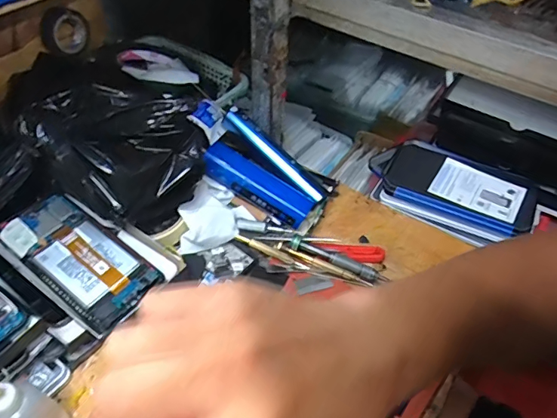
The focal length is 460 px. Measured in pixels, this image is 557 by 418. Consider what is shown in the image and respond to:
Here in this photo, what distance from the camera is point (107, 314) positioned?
393 millimetres

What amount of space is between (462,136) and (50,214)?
1.590ft

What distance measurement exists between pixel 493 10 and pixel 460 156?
221mm

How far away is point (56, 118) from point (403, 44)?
0.315 metres

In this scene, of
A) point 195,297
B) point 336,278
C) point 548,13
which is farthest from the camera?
point 336,278

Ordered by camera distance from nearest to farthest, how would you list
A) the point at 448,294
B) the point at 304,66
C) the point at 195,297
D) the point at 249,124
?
the point at 195,297, the point at 448,294, the point at 249,124, the point at 304,66

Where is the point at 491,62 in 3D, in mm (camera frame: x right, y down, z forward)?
(178, -123, 380)

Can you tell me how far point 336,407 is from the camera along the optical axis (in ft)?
0.602

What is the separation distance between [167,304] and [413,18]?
12.89 inches

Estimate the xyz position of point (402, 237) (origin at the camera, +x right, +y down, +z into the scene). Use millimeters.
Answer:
(141, 32, 517)

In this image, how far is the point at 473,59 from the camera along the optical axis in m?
0.387

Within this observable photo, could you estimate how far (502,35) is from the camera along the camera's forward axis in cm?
36.9

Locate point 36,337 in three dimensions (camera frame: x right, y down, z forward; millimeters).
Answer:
(-197, 105, 382)

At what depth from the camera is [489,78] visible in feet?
1.291

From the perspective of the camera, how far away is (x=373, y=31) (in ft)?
1.396

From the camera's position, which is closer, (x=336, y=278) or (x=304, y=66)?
(x=336, y=278)

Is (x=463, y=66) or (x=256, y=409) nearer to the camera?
(x=256, y=409)

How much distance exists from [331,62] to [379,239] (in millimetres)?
465

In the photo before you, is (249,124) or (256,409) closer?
(256,409)

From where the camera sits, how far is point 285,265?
0.482m

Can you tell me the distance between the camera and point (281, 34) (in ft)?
1.533

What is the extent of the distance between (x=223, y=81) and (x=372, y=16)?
24.9cm

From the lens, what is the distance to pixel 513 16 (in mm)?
392
